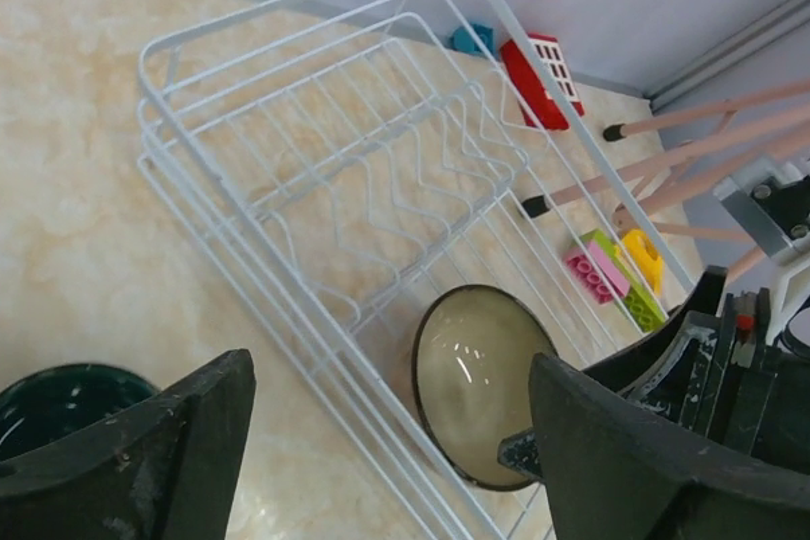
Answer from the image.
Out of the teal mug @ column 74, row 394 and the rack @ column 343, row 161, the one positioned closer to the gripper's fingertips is the teal mug.
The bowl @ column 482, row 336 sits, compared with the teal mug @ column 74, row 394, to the right in the photo.
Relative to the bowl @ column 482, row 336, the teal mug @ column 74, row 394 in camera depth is closer.
